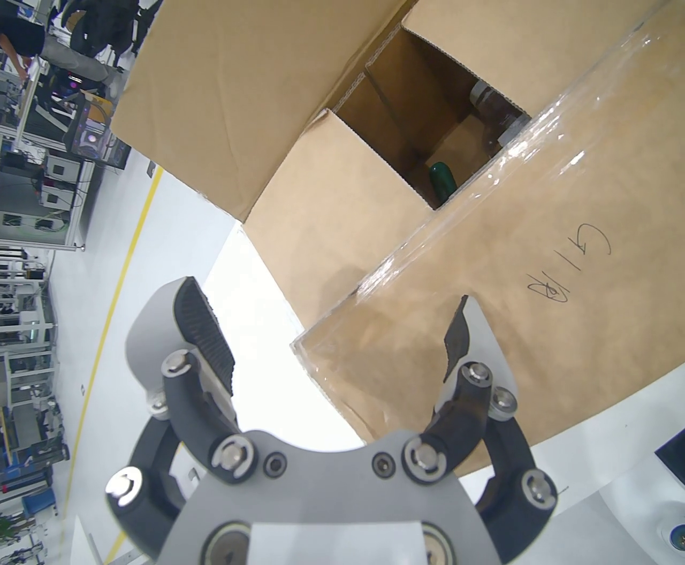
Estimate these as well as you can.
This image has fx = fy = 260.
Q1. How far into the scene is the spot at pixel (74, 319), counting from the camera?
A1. About 2706 mm from the camera.

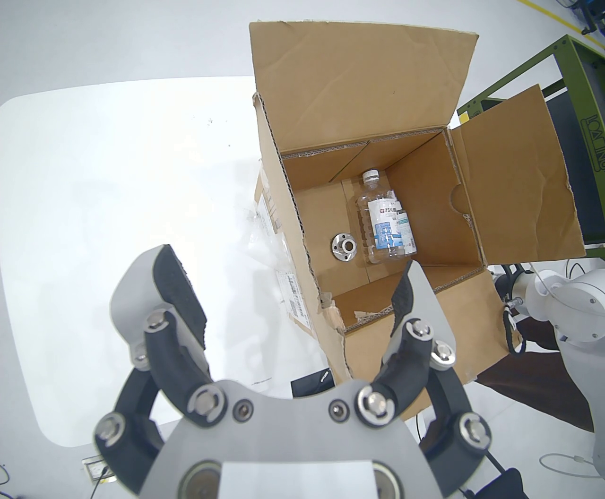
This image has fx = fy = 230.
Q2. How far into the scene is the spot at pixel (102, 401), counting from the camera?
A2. About 336 mm from the camera.

